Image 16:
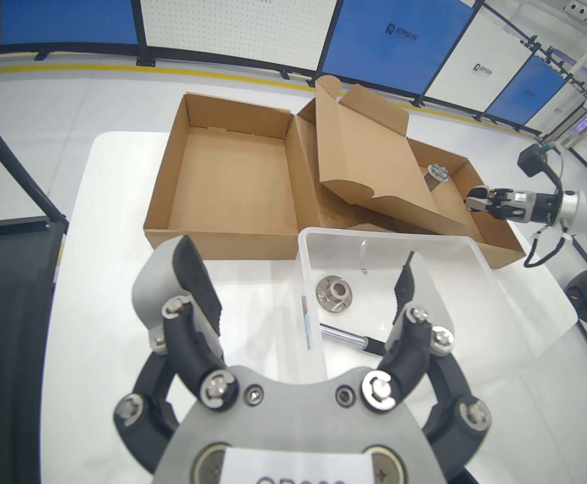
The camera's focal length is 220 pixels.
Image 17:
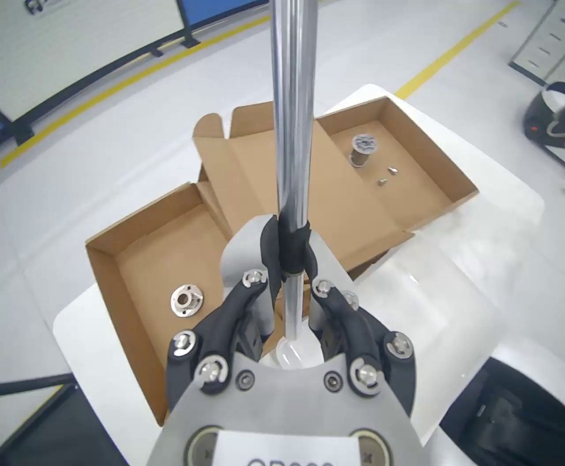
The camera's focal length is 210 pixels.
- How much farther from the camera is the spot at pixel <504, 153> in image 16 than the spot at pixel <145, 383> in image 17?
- 7.2 feet.
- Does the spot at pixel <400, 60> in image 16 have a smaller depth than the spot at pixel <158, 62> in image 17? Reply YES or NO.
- NO.
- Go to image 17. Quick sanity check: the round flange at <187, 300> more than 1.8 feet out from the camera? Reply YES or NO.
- NO.
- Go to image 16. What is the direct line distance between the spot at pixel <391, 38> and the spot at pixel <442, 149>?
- About 6.7 feet.
